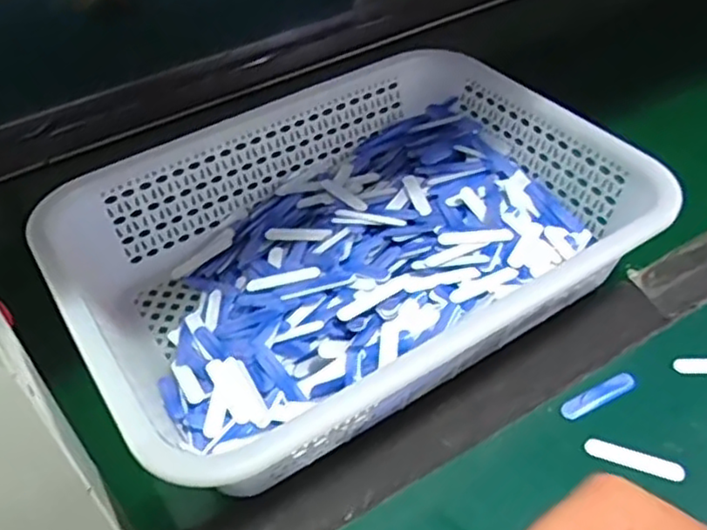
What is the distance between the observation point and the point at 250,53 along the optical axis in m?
0.759

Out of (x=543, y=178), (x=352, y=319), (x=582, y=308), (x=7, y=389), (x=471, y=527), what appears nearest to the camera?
(x=7, y=389)

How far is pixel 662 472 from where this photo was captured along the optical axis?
0.375m

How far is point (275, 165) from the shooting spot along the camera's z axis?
1.766 ft

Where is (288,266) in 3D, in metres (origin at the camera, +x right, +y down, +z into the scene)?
(-0.046, 0.001, 0.483)

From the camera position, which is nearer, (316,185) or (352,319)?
(352,319)

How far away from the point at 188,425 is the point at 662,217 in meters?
0.307

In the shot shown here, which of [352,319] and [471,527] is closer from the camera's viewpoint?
[471,527]

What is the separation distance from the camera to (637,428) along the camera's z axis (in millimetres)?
394

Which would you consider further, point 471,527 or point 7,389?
point 471,527

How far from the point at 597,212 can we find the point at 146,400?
0.330m

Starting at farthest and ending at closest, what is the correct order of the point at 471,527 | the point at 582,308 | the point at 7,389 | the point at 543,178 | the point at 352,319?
the point at 543,178, the point at 582,308, the point at 352,319, the point at 471,527, the point at 7,389

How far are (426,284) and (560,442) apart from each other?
0.123m

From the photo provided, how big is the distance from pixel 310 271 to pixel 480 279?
113mm

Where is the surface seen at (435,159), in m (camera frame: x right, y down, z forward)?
(0.065, -0.083, 0.543)

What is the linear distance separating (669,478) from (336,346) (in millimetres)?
197

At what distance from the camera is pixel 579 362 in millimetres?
433

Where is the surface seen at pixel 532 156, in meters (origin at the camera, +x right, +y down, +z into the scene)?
(0.136, -0.082, 0.522)

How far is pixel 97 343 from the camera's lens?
366mm

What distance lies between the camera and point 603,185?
0.475m

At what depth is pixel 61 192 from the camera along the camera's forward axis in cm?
45.5

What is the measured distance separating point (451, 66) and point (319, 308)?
240mm

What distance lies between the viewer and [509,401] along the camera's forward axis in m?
0.411
